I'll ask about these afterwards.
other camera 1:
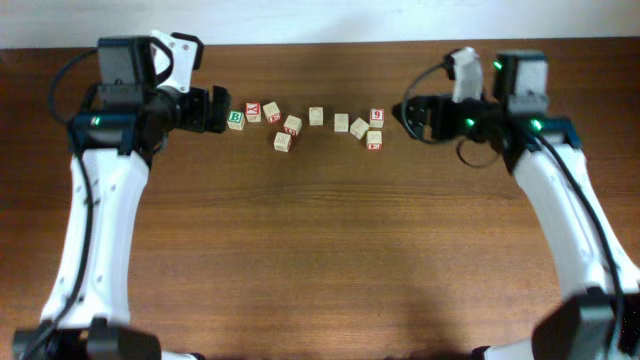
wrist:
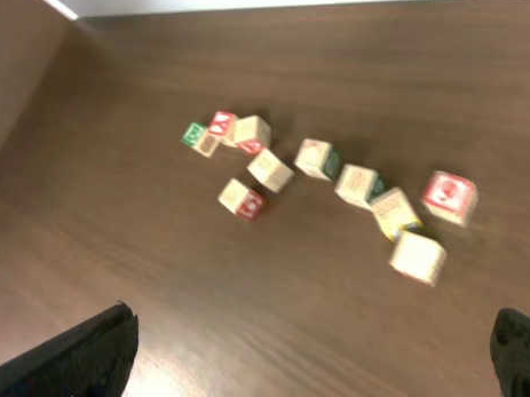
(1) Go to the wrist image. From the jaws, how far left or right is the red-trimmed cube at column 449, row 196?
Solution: right: 10.7 cm
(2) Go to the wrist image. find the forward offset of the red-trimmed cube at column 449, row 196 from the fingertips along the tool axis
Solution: 19.4 cm
